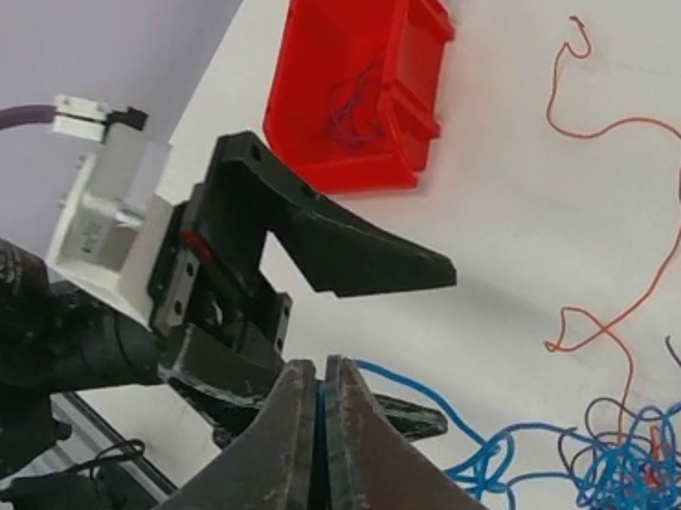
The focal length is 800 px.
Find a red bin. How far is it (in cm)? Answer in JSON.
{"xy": [353, 129], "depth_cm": 68.2}
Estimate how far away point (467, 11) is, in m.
0.66
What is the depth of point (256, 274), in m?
0.37
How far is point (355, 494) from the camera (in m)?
0.08
